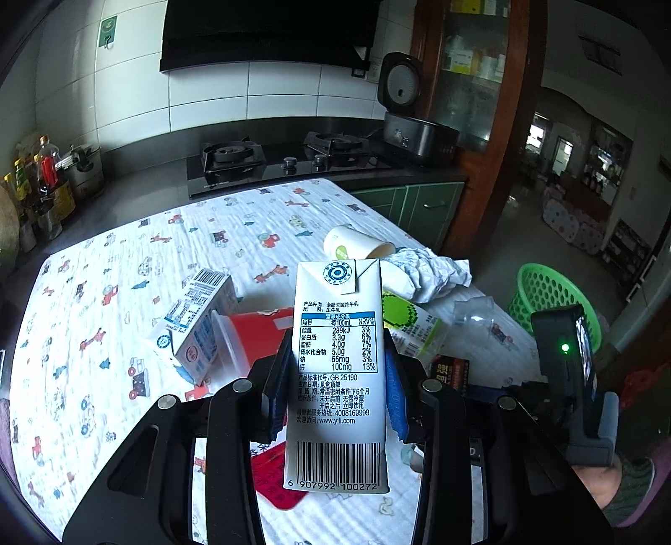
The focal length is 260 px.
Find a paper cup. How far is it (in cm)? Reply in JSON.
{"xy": [343, 243], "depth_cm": 34.4}
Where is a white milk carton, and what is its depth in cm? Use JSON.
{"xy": [336, 422], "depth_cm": 8.8}
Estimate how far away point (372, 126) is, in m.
1.219
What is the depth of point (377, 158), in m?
0.954
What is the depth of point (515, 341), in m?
0.298
